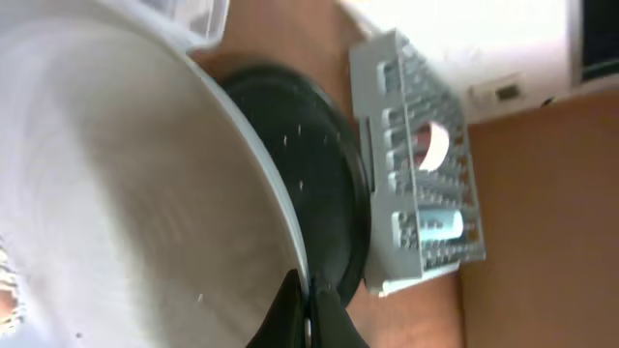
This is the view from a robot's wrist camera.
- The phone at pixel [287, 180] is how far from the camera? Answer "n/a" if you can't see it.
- n/a
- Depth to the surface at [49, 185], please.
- 12.8 centimetres
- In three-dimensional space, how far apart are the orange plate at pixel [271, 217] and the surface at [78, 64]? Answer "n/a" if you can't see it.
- n/a
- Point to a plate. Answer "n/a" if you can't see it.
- [116, 174]
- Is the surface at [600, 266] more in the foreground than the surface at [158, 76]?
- No
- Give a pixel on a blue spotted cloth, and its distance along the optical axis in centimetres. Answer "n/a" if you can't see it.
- n/a
